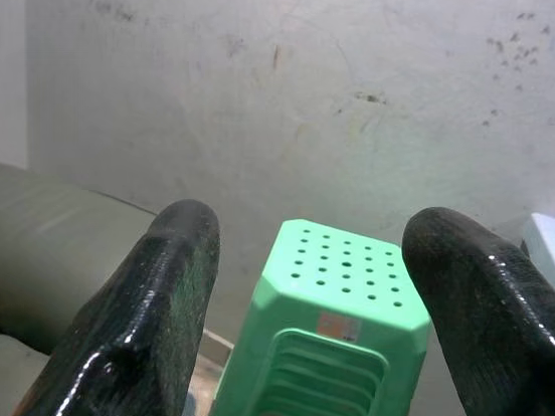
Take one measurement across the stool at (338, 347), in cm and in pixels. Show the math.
True size ≈ 26.8 cm
Opposite edges: (244, 321), (420, 371)
Size in the image = sqrt((420 - 244)^2 + (371 - 321)^2) = 183 px
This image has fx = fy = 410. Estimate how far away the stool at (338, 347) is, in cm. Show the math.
Depth = focal length * true size / size in the image = 410 * 26.8 / 183 = 60.0 cm
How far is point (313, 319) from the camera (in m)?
0.594
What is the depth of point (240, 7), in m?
0.880
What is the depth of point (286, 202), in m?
0.949
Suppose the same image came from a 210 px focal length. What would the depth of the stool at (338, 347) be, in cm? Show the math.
Depth = focal length * true size / size in the image = 210 * 26.8 / 183 = 30.8 cm
